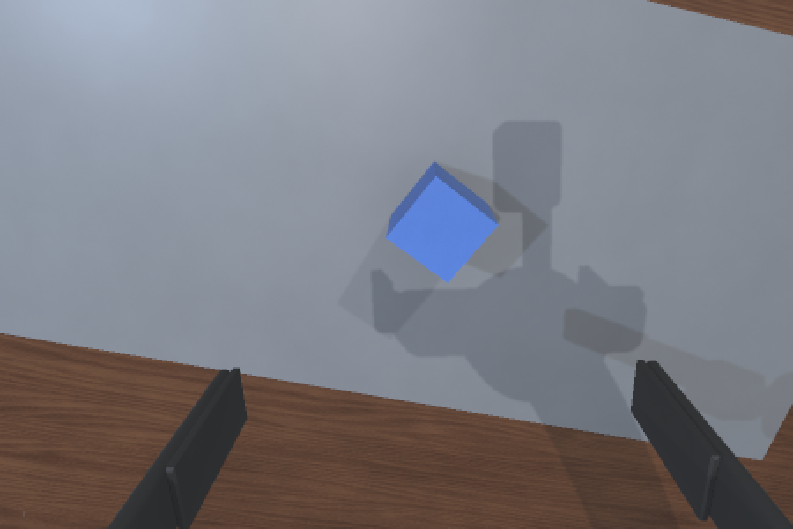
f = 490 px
How far off is the cube from the fingertips in each gripper direction (cm)? Right: 0.4 centimetres, up: 1.6 centimetres and forward: 11.5 centimetres.
How far in front of the end effector tip, along its axis, is the surface at (489, 482) (cm)? 16.1 centimetres.
Determine how far the end effector tips are from the surface at (59, 506). Measure in cm. 37.0 centimetres.
How far do I need to slide sideways to line up with the surface at (489, 482) (cm)? Right: 4.1 centimetres.
